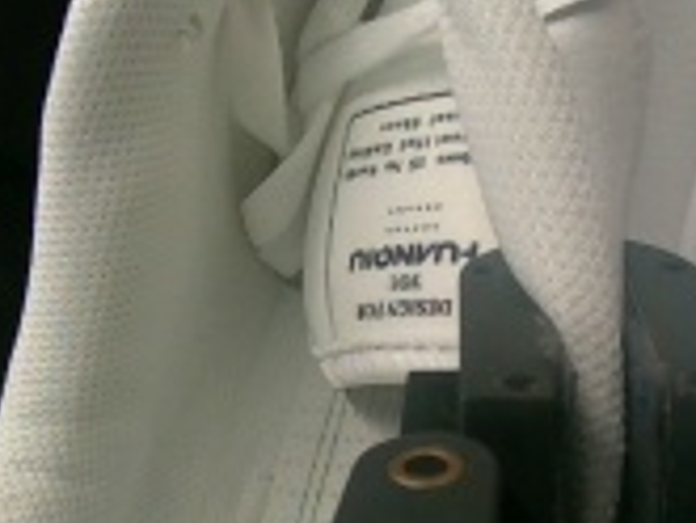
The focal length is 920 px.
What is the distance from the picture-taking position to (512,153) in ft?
0.324

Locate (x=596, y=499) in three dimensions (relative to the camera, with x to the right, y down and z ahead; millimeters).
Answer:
(24, 23, 87)

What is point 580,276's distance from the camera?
0.301ft

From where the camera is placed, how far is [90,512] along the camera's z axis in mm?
133

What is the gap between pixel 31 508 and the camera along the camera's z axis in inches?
4.94

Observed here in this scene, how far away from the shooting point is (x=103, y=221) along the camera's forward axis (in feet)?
0.436

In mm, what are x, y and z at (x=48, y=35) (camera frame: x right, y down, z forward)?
(-368, -284, 1222)

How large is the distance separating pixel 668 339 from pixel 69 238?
85 millimetres

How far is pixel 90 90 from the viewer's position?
5.00 inches

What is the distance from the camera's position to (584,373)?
0.291 feet

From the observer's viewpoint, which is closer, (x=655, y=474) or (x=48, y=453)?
(x=655, y=474)

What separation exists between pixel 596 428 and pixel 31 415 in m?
0.080

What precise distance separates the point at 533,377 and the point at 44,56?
1245mm

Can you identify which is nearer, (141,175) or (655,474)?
(655,474)

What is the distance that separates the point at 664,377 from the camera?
0.246ft

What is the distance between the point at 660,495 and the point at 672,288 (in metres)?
0.026

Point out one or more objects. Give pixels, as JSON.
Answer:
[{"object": "sneaker", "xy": [487, 158]}]
